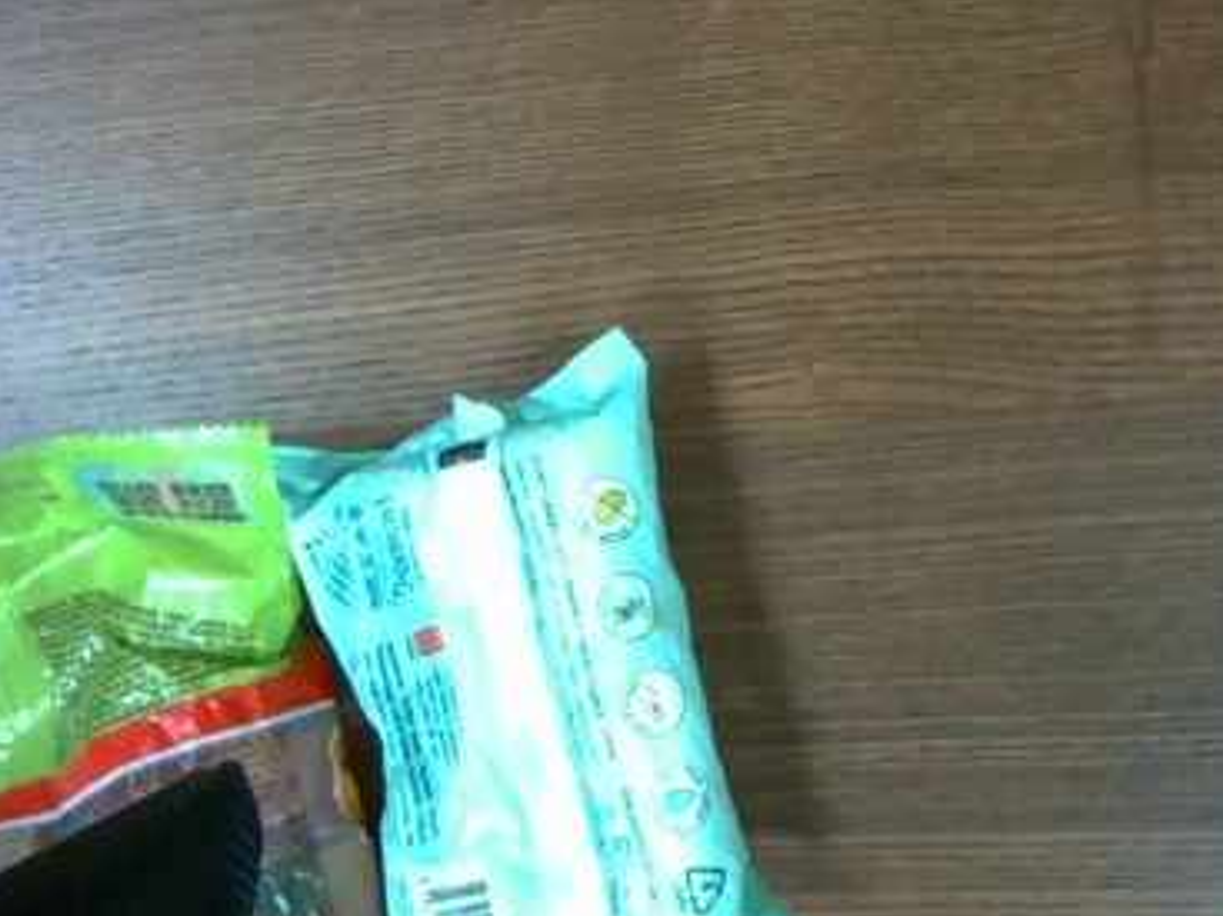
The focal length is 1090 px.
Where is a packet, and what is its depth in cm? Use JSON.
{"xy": [478, 544], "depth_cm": 20.7}
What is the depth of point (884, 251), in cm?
23.5
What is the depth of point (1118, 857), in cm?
23.2
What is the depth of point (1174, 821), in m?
0.23
